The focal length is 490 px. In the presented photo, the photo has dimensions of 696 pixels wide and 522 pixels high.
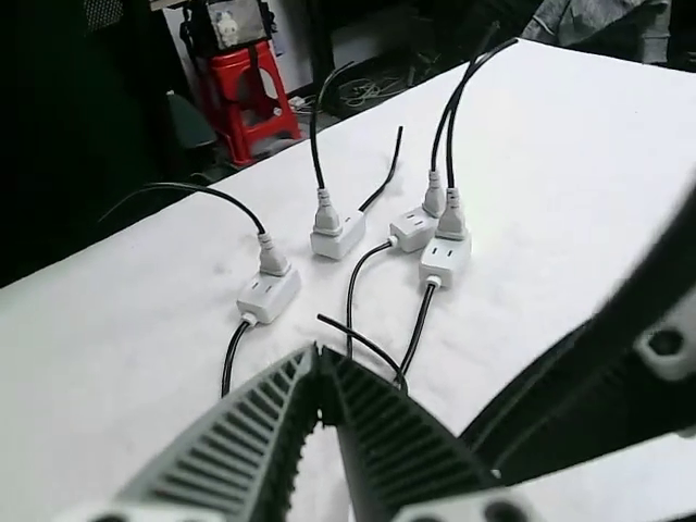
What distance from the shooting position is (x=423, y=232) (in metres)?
0.373

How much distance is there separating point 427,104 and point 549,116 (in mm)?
126

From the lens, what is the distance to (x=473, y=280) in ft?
1.141

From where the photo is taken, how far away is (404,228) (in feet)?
1.221

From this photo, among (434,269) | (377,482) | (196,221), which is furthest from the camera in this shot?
(196,221)

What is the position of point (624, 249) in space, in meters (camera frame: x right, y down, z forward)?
(0.203, -0.004, 0.352)

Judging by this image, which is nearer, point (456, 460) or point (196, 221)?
point (456, 460)

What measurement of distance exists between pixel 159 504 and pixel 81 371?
0.302 m

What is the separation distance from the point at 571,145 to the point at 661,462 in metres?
0.298

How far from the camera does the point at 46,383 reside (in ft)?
1.105

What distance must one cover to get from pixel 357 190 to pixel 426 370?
0.201 meters

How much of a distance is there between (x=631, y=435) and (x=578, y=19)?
1.657 m

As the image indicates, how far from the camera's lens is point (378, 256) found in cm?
38.3

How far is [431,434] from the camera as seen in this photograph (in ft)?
0.317

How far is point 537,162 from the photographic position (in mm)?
440

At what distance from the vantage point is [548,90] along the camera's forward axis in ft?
1.739

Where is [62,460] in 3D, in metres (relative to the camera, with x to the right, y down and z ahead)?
(-0.164, 0.121, 0.294)

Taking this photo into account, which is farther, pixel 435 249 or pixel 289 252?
pixel 289 252

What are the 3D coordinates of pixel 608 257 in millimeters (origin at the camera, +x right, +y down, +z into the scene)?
(189, 1, 348)

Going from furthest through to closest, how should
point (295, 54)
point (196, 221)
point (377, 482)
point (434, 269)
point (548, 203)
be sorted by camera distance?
1. point (295, 54)
2. point (196, 221)
3. point (548, 203)
4. point (434, 269)
5. point (377, 482)

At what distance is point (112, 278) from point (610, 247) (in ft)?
1.255

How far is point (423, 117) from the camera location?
52.6 centimetres

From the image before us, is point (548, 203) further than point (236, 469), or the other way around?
point (548, 203)
